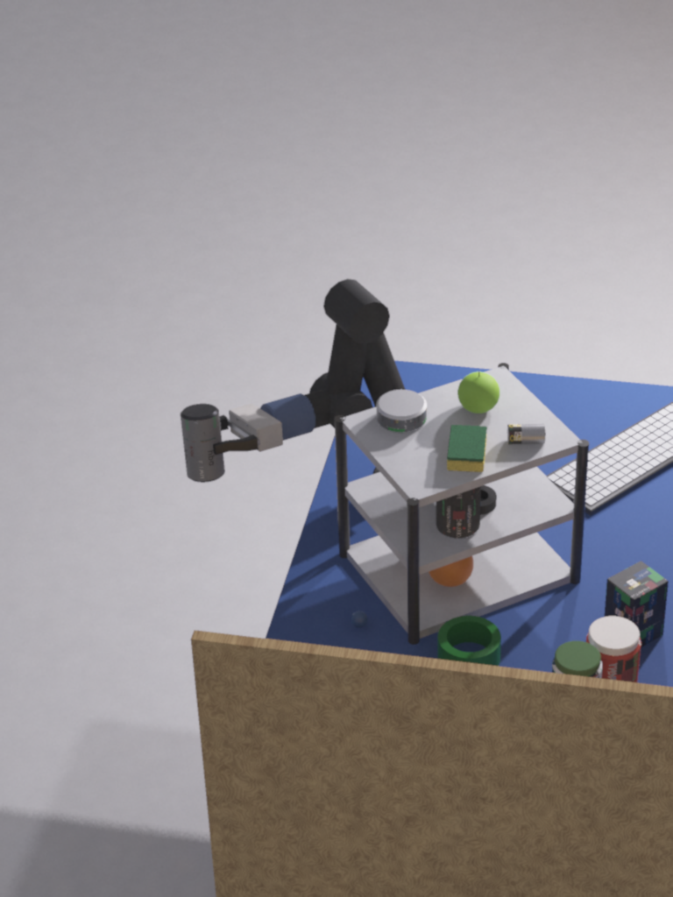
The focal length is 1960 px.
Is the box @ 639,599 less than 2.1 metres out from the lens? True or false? false
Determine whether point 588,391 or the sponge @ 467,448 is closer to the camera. sponge @ 467,448
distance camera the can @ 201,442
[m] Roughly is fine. 3.3
